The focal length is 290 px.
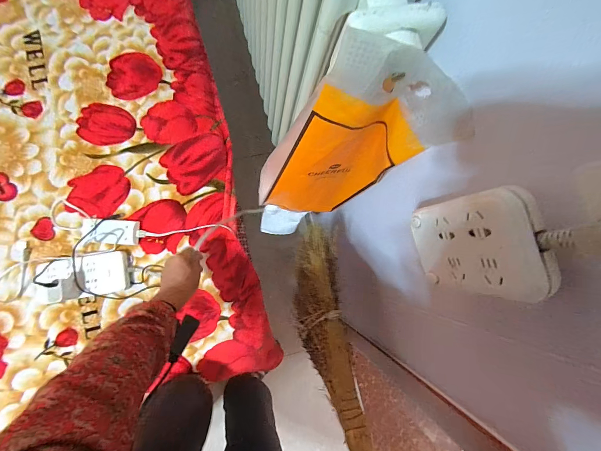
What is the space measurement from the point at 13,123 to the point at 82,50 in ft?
0.815

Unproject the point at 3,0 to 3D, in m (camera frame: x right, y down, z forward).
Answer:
(-0.758, -0.574, 0.741)

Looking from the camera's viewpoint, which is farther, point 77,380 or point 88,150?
point 88,150

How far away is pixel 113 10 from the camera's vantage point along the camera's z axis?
759 millimetres

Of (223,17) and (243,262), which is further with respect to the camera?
(223,17)

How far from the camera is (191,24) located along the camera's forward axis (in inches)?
31.24

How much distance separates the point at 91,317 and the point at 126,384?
47.7 cm

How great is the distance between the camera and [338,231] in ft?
2.712

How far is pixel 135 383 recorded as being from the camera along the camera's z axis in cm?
33.8

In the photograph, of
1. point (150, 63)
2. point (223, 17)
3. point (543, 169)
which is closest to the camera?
point (543, 169)

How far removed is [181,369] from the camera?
674mm

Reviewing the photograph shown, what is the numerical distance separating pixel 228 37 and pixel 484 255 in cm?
142.3

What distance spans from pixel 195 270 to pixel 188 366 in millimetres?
277

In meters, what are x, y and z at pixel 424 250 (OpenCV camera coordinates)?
(0.136, 0.027, 0.317)

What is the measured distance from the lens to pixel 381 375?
115.2cm

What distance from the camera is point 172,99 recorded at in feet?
2.465

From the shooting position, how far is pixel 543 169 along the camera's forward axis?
227 millimetres

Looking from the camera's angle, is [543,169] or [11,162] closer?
[543,169]

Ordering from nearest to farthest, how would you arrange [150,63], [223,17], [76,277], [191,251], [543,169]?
[543,169], [191,251], [76,277], [150,63], [223,17]

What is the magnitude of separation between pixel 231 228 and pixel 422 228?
50.7cm

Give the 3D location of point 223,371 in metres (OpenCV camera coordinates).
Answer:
(-0.191, 0.360, 0.715)

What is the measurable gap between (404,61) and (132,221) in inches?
26.65

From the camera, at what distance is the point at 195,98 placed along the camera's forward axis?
2.503 ft
